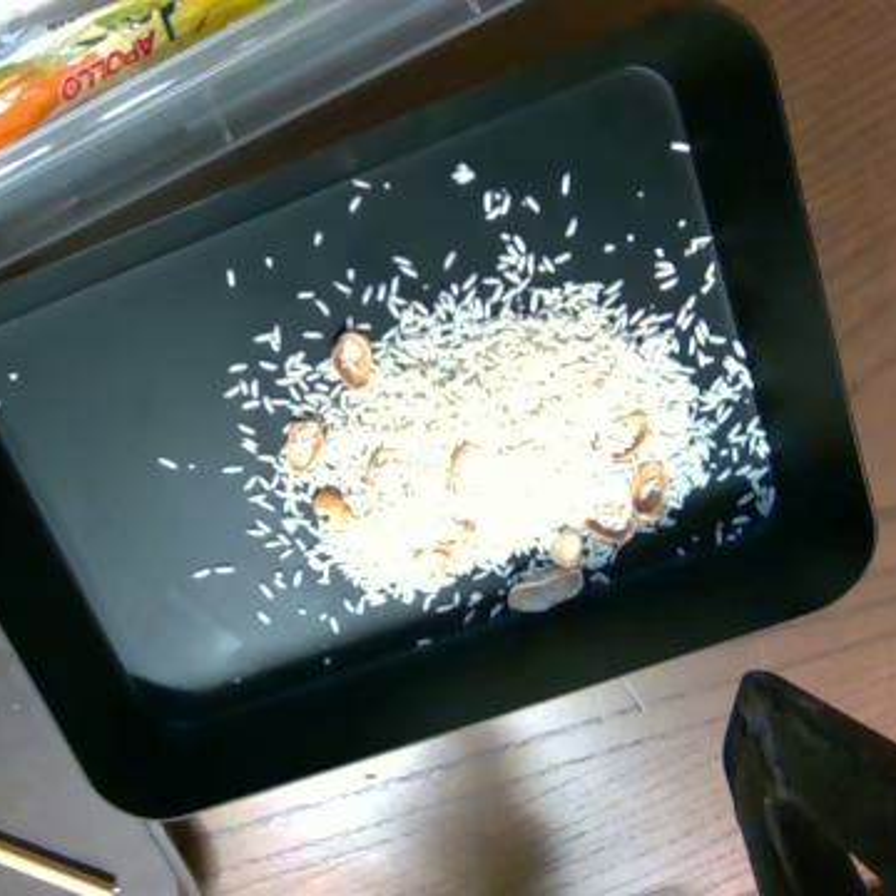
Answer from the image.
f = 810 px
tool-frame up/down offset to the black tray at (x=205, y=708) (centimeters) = down 15.3
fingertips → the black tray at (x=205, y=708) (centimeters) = 23.6
